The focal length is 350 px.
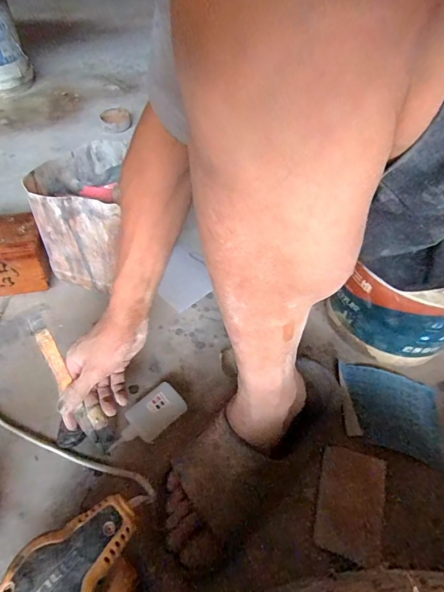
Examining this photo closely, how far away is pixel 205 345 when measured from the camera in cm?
55.9

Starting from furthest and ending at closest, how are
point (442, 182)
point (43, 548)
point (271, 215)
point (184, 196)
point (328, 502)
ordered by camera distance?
1. point (328, 502)
2. point (184, 196)
3. point (43, 548)
4. point (442, 182)
5. point (271, 215)

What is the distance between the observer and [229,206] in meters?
0.17

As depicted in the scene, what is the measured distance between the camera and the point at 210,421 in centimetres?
47.1

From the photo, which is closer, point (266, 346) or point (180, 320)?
point (266, 346)

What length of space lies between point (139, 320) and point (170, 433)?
0.528 ft

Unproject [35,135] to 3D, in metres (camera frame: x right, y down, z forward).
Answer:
(-0.558, -0.479, 0.971)

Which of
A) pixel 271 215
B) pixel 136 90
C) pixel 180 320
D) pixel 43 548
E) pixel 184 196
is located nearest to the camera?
pixel 271 215

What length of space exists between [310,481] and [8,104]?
4.357ft

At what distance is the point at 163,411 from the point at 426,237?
1.176 feet

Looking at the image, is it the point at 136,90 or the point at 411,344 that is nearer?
the point at 411,344

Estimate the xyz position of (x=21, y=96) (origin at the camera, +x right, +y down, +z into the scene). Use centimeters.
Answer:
(-68.8, -68.3, 110.1)

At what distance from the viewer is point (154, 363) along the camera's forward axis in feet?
1.73

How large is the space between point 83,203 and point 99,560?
1.287 feet

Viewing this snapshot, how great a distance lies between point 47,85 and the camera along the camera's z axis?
122.1 cm

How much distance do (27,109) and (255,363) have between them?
1.20 meters

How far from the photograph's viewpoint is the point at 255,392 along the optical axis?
0.35m

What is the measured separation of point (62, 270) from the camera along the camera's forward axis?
0.57m

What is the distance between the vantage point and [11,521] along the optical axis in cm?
38.1

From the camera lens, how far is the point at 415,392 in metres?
0.53

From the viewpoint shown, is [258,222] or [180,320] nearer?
[258,222]

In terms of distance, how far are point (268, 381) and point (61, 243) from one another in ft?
1.26

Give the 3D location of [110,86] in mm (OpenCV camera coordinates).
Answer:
(-403, -753, 1190)
